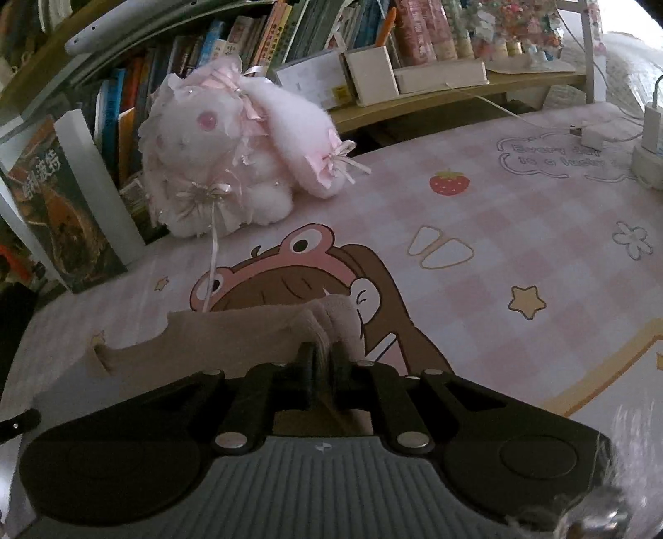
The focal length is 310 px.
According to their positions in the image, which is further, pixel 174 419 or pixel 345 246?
pixel 345 246

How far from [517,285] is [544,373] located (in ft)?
0.202

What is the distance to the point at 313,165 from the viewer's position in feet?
0.840

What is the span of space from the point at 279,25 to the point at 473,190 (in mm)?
309

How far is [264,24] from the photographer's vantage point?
292mm

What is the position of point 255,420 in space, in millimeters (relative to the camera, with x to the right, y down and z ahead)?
(-15, 32, 63)

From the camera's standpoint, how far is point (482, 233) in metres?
0.207

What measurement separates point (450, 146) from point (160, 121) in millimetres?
298

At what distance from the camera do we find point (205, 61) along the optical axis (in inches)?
11.91

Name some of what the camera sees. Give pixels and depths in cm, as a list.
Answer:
- bookshelf [290,37]: 30.7 cm
- mat [518,232]: 19.5 cm
- pink plush rabbit [232,153]: 24.8 cm

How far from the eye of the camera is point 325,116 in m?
0.269

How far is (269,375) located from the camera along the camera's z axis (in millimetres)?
86

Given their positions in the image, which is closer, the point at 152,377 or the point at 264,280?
the point at 152,377

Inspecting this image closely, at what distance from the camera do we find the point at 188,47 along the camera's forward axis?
28.5 centimetres

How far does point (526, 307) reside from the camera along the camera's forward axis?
0.518 feet

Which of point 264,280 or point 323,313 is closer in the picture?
point 323,313

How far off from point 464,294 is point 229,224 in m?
0.218

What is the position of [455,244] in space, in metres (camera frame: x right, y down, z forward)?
(0.097, -0.023, 0.208)
